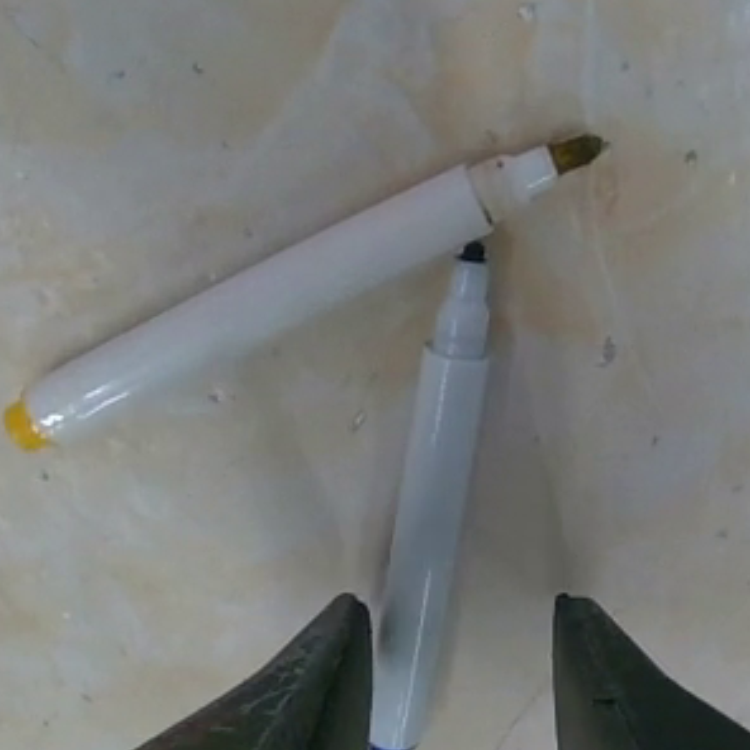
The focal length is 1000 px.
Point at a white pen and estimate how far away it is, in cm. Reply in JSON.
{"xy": [449, 209], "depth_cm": 12.5}
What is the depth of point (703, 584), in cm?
15.2
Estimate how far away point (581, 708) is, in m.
0.11
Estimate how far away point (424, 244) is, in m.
0.13
